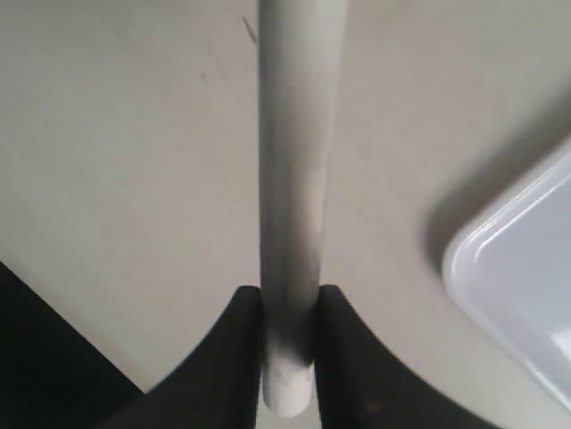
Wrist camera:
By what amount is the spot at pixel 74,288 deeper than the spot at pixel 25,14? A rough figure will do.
about 6 cm
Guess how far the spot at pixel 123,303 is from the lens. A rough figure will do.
about 29 cm
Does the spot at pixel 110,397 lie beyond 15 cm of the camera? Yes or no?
yes
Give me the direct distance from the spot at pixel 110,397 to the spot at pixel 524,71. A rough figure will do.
about 32 cm
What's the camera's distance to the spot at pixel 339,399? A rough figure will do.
about 8 cm
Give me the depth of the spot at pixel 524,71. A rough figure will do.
about 21 cm
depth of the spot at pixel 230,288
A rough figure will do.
about 27 cm
